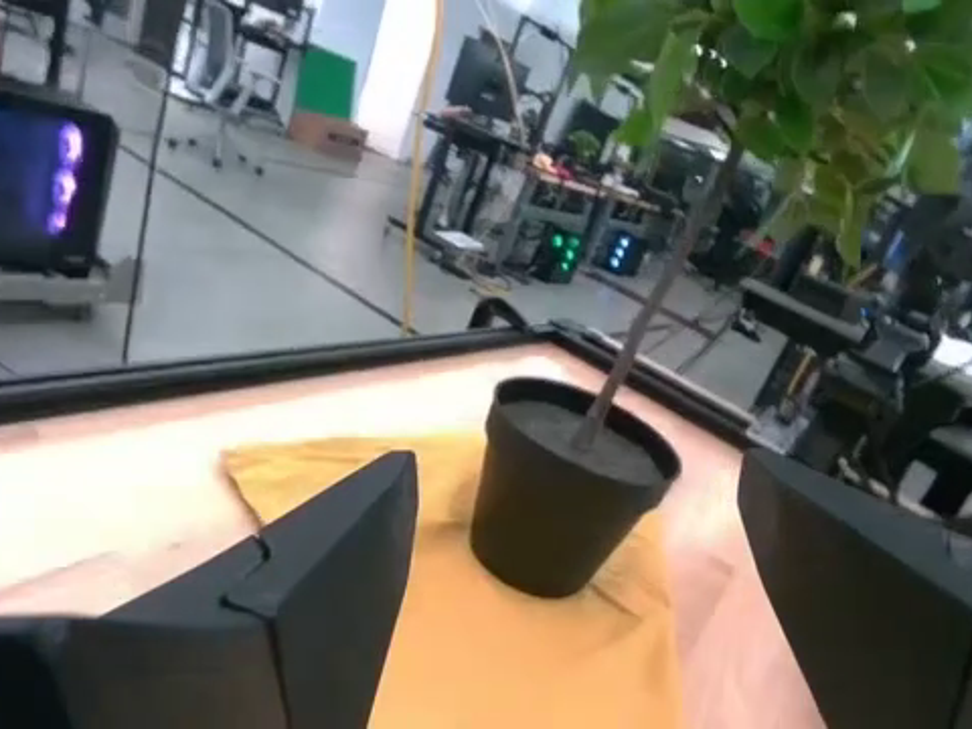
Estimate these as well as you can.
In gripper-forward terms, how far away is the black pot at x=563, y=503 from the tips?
20.6 centimeters
